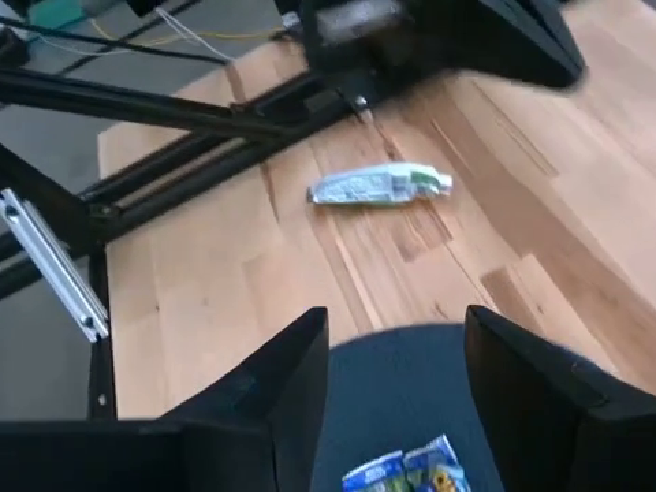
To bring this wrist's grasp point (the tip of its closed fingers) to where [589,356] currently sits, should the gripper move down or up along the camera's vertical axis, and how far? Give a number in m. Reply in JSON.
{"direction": "down", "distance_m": 0.053}

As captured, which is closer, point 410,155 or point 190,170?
point 410,155

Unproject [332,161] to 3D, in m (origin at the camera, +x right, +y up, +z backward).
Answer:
(0.006, 0.082, -0.434)

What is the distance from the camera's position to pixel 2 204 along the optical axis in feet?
1.329

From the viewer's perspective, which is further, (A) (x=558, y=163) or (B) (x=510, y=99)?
(B) (x=510, y=99)

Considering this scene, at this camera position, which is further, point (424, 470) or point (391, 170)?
point (391, 170)

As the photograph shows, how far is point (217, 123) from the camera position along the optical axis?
0.412 metres

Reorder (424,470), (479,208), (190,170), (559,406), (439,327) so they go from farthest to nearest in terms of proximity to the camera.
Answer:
(190,170) > (479,208) > (439,327) > (424,470) > (559,406)

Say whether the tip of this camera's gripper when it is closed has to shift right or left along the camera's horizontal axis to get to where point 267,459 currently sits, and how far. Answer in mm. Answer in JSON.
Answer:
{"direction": "left", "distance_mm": 25}

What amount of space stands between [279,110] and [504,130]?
222 millimetres

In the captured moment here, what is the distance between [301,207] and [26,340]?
12.12 inches

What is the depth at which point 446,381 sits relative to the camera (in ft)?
0.975

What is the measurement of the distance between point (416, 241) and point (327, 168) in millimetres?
124

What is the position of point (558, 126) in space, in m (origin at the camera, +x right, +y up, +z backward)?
(0.198, 0.103, -0.366)

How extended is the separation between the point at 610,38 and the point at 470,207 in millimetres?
217

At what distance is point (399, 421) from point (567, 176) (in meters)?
0.230

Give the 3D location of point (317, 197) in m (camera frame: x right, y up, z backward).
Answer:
(-0.008, 0.043, -0.396)

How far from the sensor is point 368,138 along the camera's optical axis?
43.3cm

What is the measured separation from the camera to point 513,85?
0.403 meters

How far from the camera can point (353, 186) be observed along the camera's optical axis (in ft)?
1.257

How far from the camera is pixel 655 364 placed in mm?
262

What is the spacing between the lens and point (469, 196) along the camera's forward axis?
0.365m

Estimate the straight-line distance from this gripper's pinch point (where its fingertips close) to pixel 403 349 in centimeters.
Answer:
22.1

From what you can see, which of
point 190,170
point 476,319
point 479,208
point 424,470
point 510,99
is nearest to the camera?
point 476,319

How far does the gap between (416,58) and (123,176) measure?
37.8 centimetres

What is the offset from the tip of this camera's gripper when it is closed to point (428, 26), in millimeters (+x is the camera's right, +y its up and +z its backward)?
(33, 128, -109)

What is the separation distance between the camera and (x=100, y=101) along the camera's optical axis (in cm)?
37.0
